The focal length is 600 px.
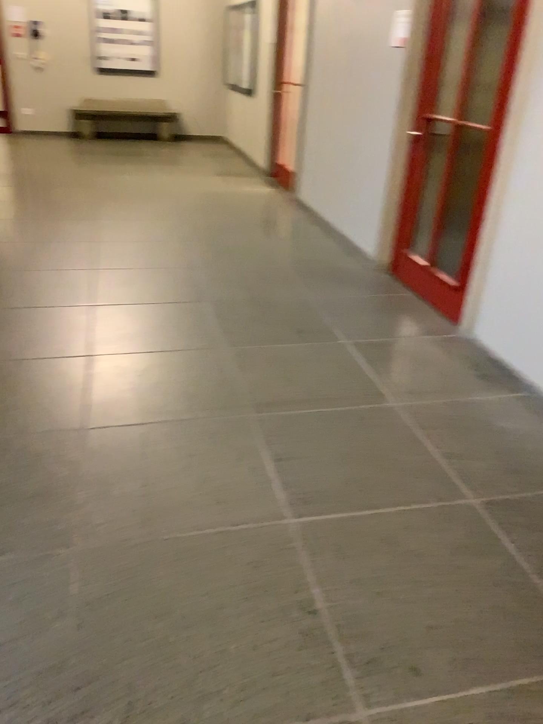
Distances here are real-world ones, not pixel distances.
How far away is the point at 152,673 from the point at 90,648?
0.61 feet

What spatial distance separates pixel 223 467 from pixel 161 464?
9.3 inches

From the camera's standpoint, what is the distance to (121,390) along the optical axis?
8.99ft

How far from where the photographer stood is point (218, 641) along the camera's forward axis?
1.60 meters

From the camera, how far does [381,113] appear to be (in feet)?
14.1

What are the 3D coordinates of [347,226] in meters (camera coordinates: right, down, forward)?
(0.64, -1.06, 4.97)

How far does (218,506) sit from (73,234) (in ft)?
11.5

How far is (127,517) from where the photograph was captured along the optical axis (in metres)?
2.01

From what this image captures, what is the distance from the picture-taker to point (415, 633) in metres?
1.66

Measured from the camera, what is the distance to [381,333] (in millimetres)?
3484

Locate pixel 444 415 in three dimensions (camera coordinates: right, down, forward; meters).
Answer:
(0.79, 0.28, 2.71)

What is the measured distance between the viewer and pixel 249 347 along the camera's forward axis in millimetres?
3223

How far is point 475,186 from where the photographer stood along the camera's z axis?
3393mm

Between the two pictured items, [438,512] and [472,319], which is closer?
[438,512]

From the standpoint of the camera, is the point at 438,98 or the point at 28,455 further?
the point at 438,98

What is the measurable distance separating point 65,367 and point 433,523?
72.3 inches

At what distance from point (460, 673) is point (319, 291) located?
2793 mm

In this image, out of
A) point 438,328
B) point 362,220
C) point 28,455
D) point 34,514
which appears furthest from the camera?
point 362,220

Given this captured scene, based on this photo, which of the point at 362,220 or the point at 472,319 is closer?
the point at 472,319

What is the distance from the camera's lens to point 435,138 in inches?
155

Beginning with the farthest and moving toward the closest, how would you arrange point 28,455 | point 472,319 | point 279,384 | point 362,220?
point 362,220 → point 472,319 → point 279,384 → point 28,455

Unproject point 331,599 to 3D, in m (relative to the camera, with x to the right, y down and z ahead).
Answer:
(0.18, 0.72, 1.75)

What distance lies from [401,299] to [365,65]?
1868 millimetres
